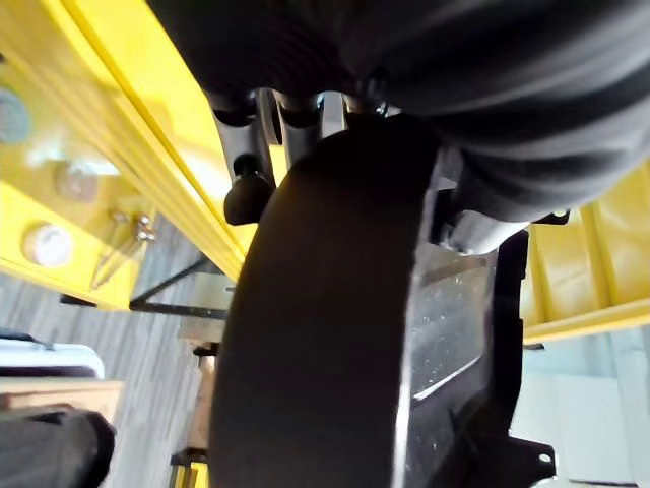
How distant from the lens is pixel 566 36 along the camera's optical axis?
0.044m

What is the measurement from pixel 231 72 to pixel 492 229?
85 mm

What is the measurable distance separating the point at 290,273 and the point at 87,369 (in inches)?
21.08

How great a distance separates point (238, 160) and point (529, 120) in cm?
10.6

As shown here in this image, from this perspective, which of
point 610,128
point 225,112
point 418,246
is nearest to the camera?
point 610,128

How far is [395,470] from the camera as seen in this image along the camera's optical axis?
74mm

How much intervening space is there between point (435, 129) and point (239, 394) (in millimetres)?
87

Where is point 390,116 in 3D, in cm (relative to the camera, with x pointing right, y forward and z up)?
(1.6, 8.6, 4.0)

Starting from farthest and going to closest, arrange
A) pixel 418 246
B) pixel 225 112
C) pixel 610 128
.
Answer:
pixel 225 112 → pixel 418 246 → pixel 610 128

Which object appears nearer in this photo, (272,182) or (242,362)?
(242,362)

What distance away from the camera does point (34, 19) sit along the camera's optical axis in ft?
0.422

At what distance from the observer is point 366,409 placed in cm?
8.0

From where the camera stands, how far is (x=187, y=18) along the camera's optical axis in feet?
0.228

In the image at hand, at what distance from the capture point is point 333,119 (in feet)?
0.455

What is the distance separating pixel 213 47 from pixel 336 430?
3.94 inches

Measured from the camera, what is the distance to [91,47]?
0.482ft

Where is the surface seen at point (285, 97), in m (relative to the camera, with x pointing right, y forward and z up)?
(-0.014, 0.099, 0.052)

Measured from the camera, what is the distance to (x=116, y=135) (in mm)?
193

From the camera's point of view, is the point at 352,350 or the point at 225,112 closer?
the point at 352,350

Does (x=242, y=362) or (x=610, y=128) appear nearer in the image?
(x=610, y=128)

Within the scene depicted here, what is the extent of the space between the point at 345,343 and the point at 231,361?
3.6cm

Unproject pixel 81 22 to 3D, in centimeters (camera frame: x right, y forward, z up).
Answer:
(-11.0, 13.8, 10.6)

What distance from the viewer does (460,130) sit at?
6.3 cm
